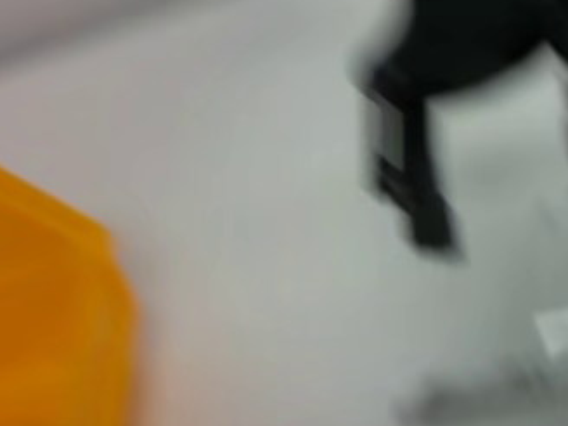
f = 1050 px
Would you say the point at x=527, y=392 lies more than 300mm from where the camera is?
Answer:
Yes.
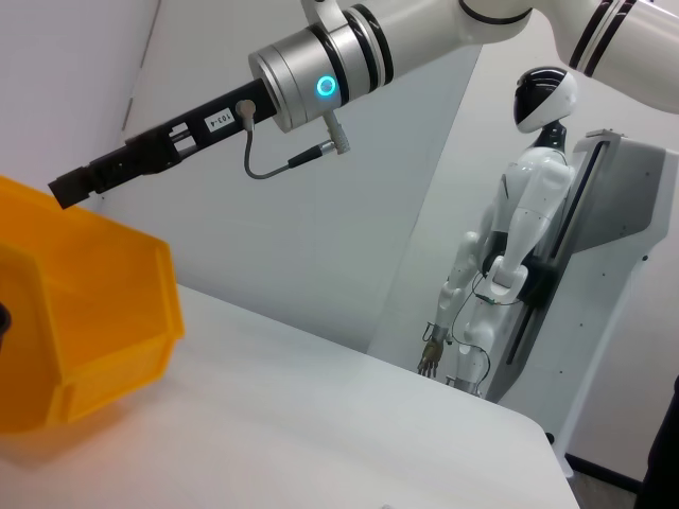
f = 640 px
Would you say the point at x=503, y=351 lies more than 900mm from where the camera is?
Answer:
Yes.
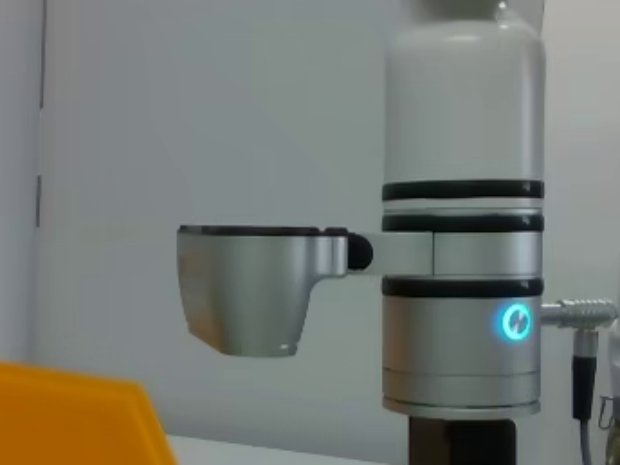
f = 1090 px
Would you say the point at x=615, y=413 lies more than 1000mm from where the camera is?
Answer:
Yes.
